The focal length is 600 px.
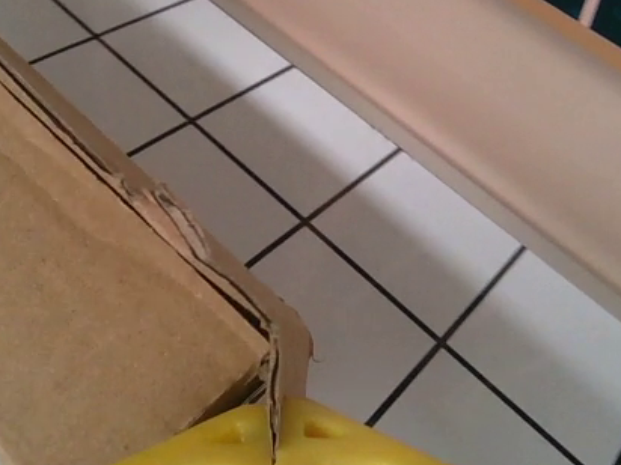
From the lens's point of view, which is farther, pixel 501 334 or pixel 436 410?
pixel 501 334

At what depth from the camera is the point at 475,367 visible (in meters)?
0.32

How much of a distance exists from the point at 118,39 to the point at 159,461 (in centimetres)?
38.3

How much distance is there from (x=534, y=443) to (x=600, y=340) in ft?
0.28

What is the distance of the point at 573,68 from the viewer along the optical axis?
344mm

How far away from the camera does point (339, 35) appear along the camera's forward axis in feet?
1.43

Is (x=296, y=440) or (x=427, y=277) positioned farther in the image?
(x=427, y=277)

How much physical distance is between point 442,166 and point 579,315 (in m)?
0.12

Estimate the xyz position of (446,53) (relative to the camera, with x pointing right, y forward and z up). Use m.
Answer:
(0.087, 0.389, 0.116)

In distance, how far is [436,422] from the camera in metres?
0.30

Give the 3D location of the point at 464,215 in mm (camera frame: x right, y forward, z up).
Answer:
(96, 381, 11)

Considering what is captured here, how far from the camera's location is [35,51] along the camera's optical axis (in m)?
0.37

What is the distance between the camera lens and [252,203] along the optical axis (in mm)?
345

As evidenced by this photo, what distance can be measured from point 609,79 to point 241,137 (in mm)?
211

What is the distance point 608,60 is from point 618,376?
0.17 meters

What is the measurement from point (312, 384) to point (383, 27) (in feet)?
0.82

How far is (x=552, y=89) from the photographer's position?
35.9cm

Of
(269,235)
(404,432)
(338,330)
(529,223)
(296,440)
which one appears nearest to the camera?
(296,440)

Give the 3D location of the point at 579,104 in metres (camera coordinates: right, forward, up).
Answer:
(0.154, 0.353, 0.074)

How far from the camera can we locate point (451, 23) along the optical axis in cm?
37.7

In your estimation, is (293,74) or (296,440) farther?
(293,74)

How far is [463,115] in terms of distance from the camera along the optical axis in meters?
0.40

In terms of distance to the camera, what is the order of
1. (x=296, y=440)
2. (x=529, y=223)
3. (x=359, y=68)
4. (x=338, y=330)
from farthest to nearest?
(x=359, y=68) → (x=529, y=223) → (x=338, y=330) → (x=296, y=440)
